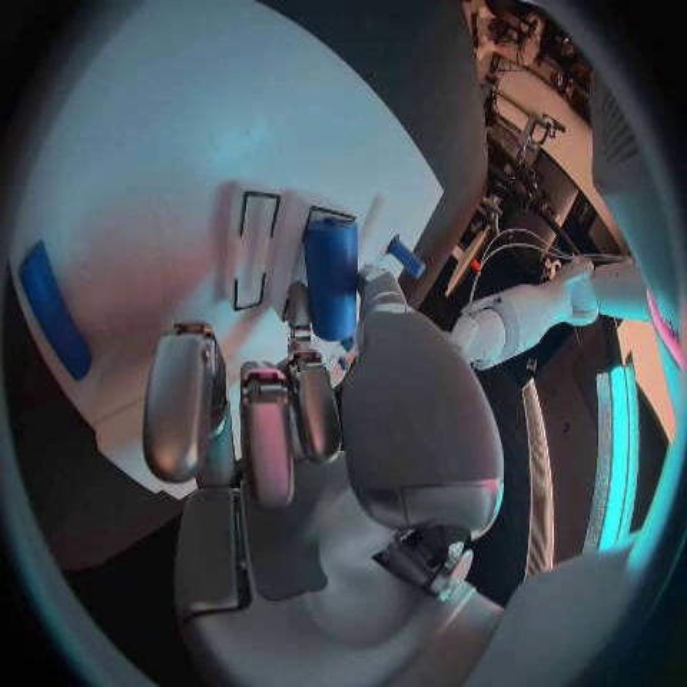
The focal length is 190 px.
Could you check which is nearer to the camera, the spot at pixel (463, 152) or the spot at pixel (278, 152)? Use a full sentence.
Of the spot at pixel (463, 152) and the spot at pixel (278, 152), the lower depth value goes to the spot at pixel (278, 152).
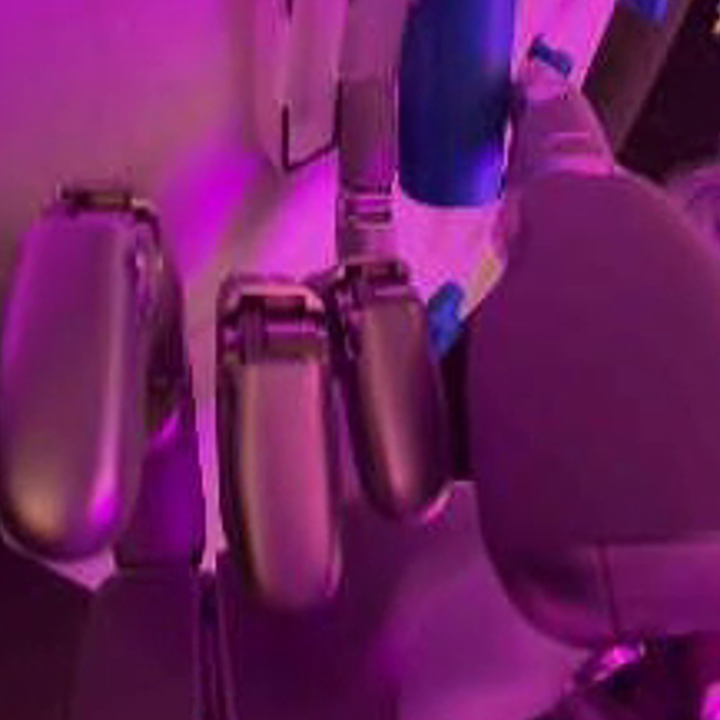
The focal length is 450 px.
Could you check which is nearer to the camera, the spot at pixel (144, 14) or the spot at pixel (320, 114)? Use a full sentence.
Of the spot at pixel (144, 14) and the spot at pixel (320, 114), the lower depth value goes to the spot at pixel (144, 14).
